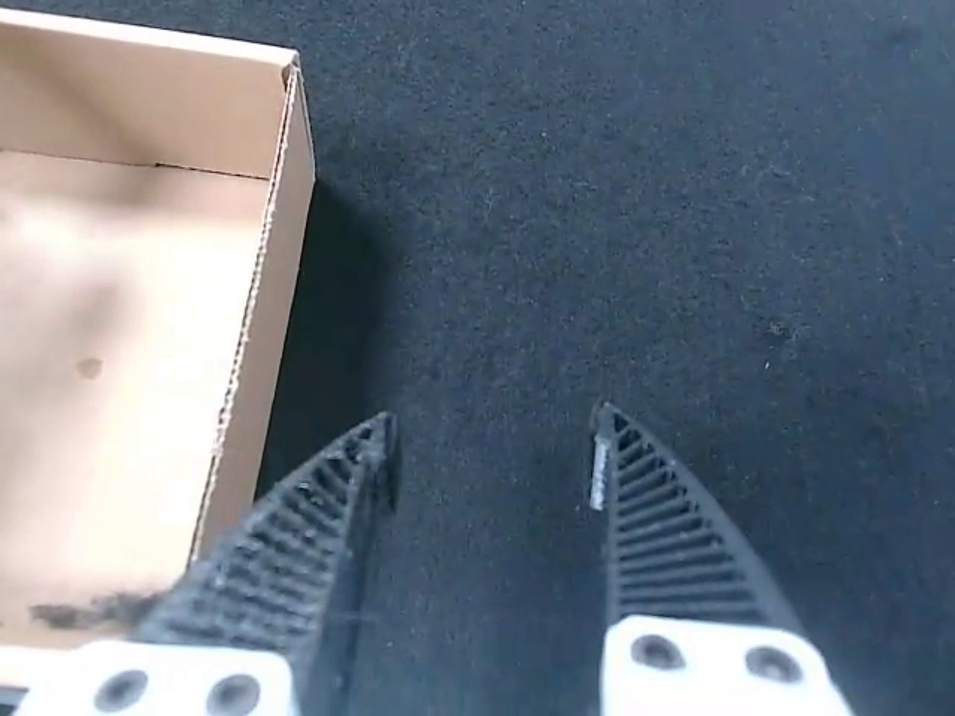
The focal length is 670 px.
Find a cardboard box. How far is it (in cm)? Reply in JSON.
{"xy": [157, 163], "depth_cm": 21.7}
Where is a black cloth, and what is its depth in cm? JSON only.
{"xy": [675, 209], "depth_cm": 22.9}
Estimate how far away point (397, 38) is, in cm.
25.1
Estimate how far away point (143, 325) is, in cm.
19.8
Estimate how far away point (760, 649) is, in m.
0.078
